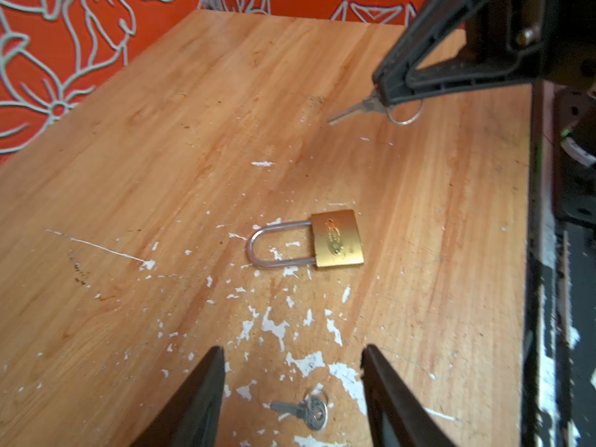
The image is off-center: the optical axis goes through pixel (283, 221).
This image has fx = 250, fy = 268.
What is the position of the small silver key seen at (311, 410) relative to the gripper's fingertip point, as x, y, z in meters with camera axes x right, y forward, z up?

(0.016, 0.100, -0.091)

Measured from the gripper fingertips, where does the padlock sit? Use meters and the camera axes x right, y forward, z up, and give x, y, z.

(0.047, 0.150, 0.023)

